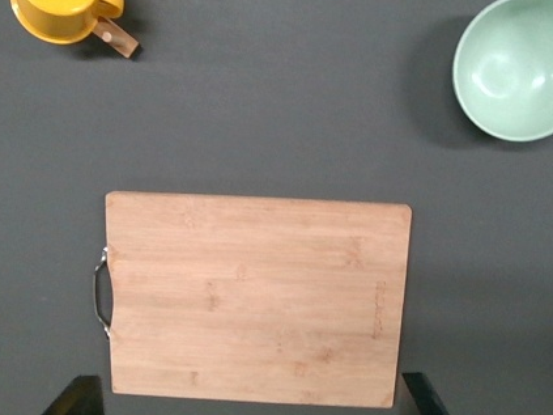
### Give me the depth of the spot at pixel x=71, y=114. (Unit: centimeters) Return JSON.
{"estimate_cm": 55.3}

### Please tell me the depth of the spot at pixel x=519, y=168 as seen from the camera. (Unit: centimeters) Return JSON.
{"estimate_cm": 54.4}

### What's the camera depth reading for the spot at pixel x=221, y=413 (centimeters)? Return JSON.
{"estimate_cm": 60.8}

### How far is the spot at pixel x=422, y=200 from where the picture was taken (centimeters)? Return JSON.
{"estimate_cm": 55.4}

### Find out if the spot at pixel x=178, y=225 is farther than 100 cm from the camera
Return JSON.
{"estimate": false}

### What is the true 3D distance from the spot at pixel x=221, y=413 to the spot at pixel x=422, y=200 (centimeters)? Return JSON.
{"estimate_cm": 34.6}

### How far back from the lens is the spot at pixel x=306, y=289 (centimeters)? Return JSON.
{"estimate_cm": 56.5}

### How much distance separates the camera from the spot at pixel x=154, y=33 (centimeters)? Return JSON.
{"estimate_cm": 53.5}

